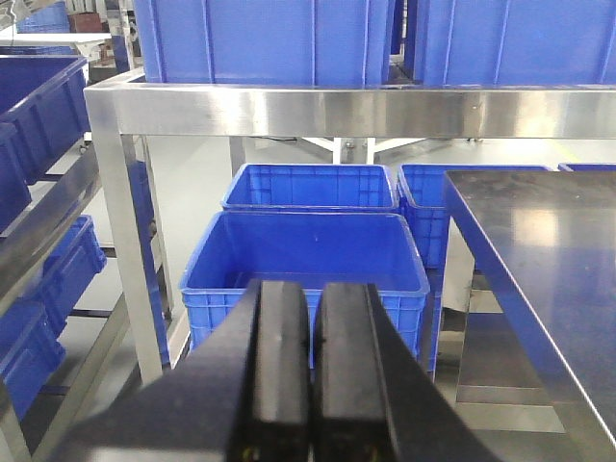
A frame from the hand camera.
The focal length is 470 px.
Query: Next, the distance between the steel post at <130, 261> and pixel <382, 170>. Reply in plain English.
Result: Measured point to point, the steel post at <130, 261> and pixel <382, 170> are 28 inches apart.
Query: How far does the steel post at <130, 261> lie from the point of view of this shot? Reply in plain English.
Result: Looking through the camera, the steel post at <130, 261> is about 27 inches away.
Query: Is pixel <382, 170> nearer the camera than pixel <241, 58>, or is it the reverse? Reply in plain English.
Result: Between pixel <382, 170> and pixel <241, 58>, the one more in the foreground is pixel <241, 58>.
Query: hey which is further back, pixel <504, 96> or pixel <563, 287>
Reply in plain English.
Result: Depth comparison of pixel <504, 96> and pixel <563, 287>: the farther is pixel <504, 96>.
Query: How far is pixel <504, 96> located from pixel <241, 58>? Reply in plain English.
Result: Taking depth into account, pixel <504, 96> and pixel <241, 58> are 12 inches apart.
